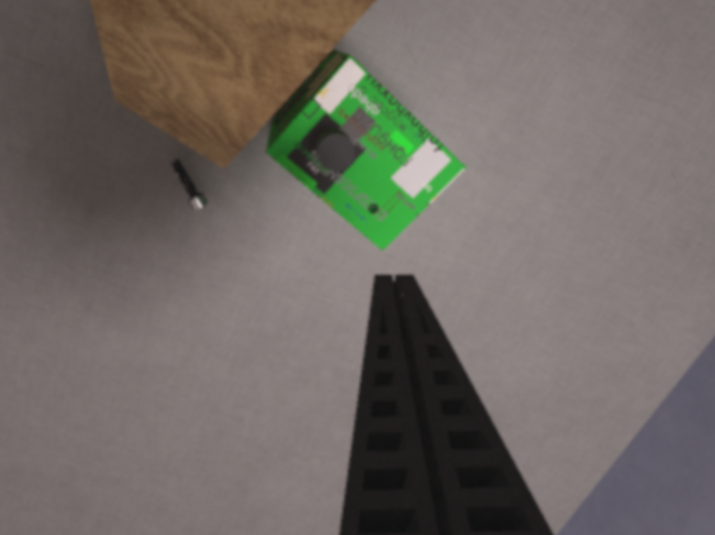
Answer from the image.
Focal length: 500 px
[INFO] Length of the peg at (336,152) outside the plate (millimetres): 11 millimeters
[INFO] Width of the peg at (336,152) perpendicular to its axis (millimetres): 14 millimeters
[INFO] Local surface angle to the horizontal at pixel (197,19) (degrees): 62°
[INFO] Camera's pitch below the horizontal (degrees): 63°
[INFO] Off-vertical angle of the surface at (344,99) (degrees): 90°
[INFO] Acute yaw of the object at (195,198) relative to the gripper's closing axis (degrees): 66°
